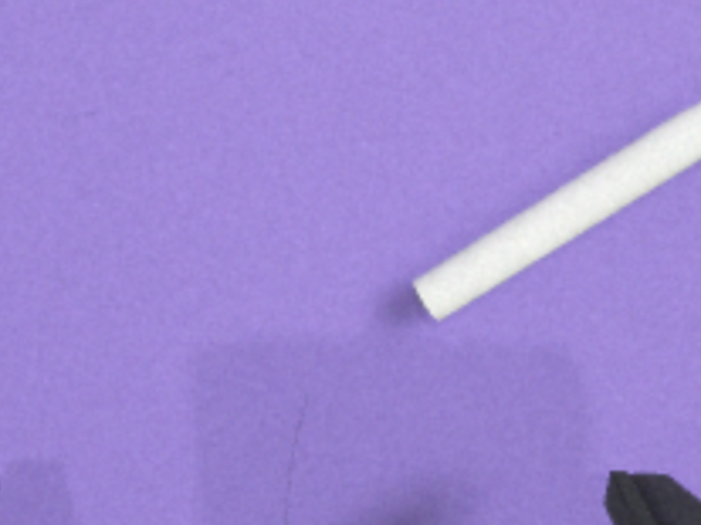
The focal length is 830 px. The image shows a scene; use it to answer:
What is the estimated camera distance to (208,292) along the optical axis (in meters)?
0.114

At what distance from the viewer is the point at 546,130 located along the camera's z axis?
0.108 m

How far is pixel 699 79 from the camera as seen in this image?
10.7 centimetres

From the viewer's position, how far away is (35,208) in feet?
0.353
